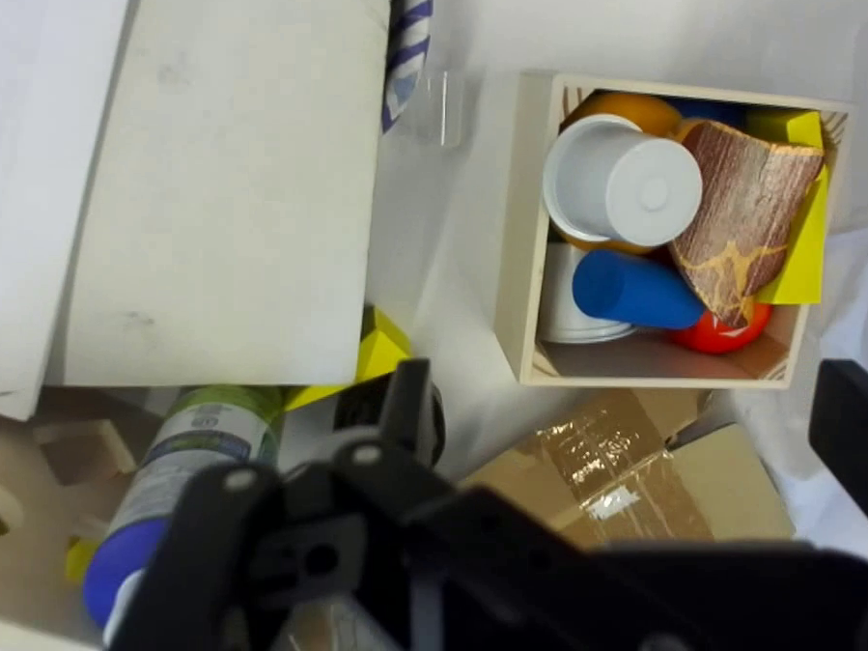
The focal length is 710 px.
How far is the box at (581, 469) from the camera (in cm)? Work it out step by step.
True span: about 16.6 cm
Opposite edges: (470, 475), (759, 461)
Apparent span = sqrt((759 - 470)^2 + (475 - 461)^2) = 289 px
Distance from the camera = focal length * true span / apparent span = 710 * 16.6 / 289 = 40.8 cm
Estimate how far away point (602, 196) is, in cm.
24.3
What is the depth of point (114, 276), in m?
0.272
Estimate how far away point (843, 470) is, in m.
0.145
